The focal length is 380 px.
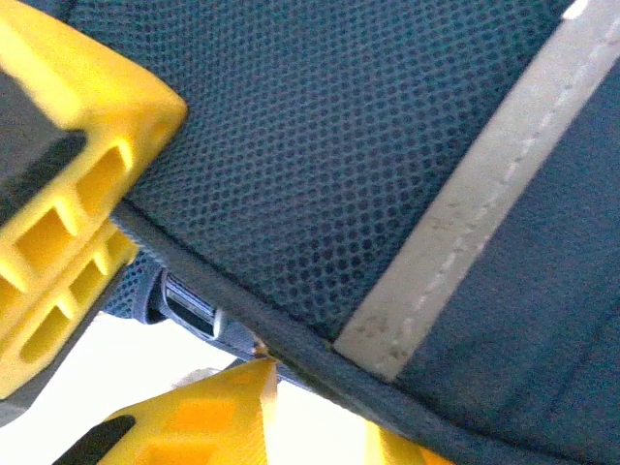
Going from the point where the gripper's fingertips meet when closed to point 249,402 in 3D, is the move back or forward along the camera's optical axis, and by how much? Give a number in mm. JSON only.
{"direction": "back", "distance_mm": 24}

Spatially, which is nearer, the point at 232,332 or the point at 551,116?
the point at 551,116

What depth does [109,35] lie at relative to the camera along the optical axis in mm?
78

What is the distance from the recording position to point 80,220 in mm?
57

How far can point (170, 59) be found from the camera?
3.00 inches

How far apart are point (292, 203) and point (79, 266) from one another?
39 mm

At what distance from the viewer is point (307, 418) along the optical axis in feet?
0.66

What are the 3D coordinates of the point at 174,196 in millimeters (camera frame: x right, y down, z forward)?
(-25, -7, 68)

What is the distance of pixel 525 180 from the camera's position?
0.197 ft

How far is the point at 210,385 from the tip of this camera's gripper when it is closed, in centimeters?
2.8

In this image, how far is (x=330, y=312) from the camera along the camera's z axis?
2.40 inches

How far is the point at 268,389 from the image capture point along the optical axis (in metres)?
0.08

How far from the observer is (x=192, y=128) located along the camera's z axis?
7.2 centimetres

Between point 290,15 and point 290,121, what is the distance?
0.02 m

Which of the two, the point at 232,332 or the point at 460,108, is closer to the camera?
the point at 460,108

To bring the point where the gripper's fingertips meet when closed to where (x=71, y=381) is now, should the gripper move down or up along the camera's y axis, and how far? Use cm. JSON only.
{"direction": "down", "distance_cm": 5.7}

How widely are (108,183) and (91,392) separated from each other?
0.733ft

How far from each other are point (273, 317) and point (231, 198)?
0.02 metres

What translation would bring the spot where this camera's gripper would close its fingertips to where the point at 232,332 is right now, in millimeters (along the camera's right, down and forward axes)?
(-25, -6, 20)

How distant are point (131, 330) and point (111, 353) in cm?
2.0

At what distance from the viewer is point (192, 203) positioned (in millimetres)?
68

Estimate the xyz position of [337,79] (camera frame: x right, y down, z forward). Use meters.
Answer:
(0.005, -0.027, 0.066)

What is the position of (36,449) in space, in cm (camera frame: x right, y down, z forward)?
(-17.3, 13.6, 23.7)

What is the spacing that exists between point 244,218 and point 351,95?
0.092 ft
